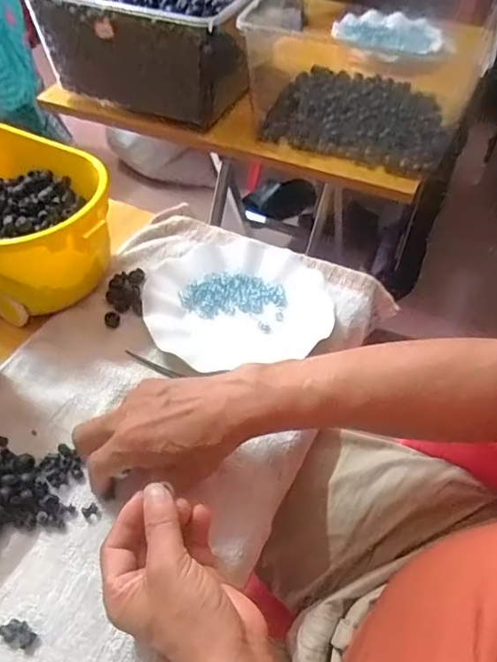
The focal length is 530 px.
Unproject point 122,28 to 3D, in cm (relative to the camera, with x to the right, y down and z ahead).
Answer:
(-16.6, -37.4, 78.9)

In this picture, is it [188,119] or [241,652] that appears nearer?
[241,652]

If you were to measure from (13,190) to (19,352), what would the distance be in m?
0.176

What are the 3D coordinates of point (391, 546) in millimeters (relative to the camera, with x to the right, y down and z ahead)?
(128, 194, 444)

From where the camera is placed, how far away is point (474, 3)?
1179 millimetres

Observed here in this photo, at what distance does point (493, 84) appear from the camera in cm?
162.6

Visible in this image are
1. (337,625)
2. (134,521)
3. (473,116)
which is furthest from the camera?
(473,116)

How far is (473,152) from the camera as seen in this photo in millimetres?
1734

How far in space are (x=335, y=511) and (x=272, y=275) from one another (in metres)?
0.261

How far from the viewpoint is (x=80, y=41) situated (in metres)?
0.831

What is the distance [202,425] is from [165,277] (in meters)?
0.244

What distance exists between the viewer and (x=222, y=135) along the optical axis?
0.864 meters

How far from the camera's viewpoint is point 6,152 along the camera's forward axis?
0.621 metres

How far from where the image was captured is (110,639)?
32.7 centimetres

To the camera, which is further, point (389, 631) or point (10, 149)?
point (10, 149)

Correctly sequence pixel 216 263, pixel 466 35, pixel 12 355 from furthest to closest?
pixel 466 35, pixel 216 263, pixel 12 355

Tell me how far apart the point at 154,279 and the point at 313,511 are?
0.947 ft

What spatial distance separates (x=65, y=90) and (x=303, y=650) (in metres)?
0.854

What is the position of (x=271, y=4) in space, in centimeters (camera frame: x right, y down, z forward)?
(3.8, -58.2, 115.9)

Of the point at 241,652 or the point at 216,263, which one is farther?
the point at 216,263

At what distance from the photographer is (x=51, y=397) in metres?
0.477

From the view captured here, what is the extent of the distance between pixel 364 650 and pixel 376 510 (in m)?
0.153

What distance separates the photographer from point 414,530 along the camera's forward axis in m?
0.445
